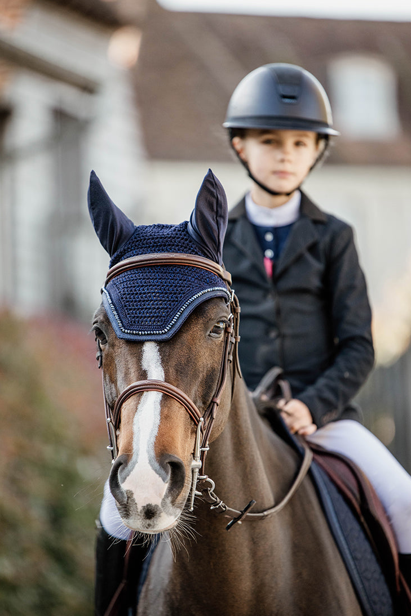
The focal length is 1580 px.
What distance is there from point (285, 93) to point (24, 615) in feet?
17.9

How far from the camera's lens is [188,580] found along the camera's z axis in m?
5.50

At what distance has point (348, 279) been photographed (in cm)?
721

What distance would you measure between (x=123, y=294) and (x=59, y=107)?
2402 centimetres

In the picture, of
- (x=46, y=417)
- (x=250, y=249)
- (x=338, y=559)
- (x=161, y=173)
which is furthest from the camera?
(x=161, y=173)

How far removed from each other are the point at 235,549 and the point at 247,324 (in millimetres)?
2102

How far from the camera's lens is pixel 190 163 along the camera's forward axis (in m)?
43.1

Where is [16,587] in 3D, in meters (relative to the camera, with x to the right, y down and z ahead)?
(-1.41, 2.08, 11.76)

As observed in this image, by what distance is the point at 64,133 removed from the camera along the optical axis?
2689 cm

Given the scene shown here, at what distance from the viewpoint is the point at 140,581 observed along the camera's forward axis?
657 cm

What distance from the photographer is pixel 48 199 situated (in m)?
28.2

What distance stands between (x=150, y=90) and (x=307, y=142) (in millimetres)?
37438

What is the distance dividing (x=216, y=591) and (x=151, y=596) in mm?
615

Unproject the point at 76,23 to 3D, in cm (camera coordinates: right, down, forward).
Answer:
(-218, -480, 2670)

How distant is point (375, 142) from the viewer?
159 ft

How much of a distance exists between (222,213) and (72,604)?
7.68 metres

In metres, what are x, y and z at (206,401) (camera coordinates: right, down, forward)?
(0.00, 0.29, 4.85)

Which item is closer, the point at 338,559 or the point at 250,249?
the point at 338,559

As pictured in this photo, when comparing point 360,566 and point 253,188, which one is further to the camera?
point 253,188

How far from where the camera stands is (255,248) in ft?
23.9

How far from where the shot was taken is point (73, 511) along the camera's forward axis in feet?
45.3

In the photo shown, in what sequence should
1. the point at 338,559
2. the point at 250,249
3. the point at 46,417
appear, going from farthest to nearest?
the point at 46,417
the point at 250,249
the point at 338,559
